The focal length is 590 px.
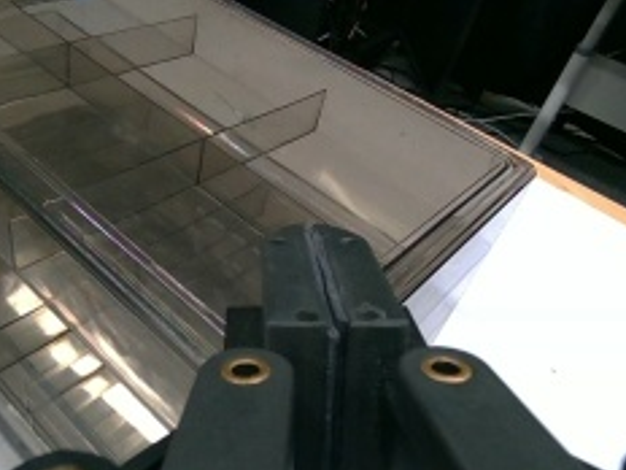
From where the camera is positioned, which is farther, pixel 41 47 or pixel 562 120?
pixel 562 120

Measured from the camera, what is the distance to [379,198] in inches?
8.58

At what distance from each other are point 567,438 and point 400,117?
14.7 cm

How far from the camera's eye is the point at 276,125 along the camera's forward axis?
0.685 ft

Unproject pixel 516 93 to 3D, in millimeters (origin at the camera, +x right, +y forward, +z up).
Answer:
(689, 2071, 484)

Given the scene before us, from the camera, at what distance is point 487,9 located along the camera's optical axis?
196.1 centimetres

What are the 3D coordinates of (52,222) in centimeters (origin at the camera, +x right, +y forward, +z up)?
(-5.4, 11.8, 0.3)

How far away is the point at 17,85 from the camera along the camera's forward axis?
202mm

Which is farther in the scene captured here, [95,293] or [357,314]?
[95,293]

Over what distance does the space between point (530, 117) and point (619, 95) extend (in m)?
0.45

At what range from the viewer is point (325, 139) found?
22.9 centimetres

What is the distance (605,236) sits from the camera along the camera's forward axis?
37.1cm

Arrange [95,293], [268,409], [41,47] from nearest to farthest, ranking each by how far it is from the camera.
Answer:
[268,409] → [95,293] → [41,47]

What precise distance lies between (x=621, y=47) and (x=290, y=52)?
1793 millimetres

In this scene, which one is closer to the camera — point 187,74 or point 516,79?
point 187,74

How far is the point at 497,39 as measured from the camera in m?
2.00

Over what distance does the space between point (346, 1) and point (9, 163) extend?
73.40 inches

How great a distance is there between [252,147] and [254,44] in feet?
0.19

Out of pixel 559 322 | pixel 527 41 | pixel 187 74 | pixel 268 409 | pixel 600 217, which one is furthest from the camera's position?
pixel 527 41

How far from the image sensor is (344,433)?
0.262ft

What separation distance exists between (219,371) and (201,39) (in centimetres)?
21.3

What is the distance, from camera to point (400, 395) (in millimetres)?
68

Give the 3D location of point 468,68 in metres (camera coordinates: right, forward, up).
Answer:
(0.534, 2.099, 0.578)
